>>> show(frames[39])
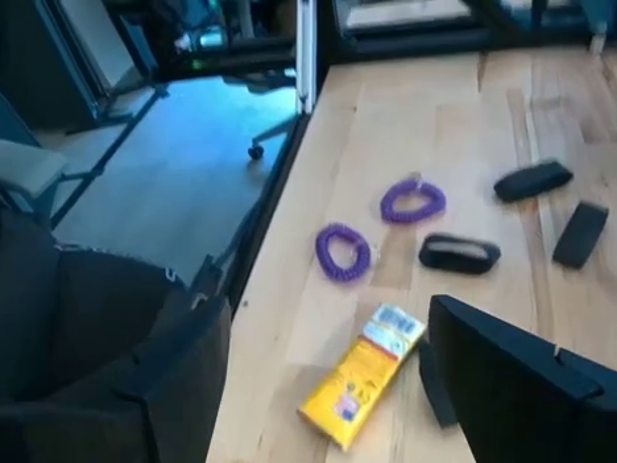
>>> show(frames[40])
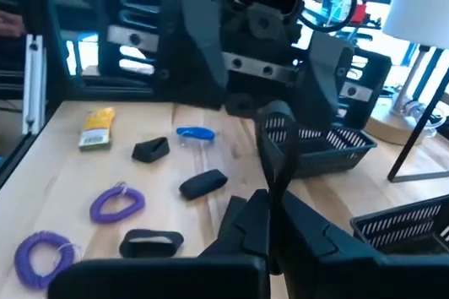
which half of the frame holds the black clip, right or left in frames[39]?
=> Right.
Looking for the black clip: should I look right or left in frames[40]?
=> Left.
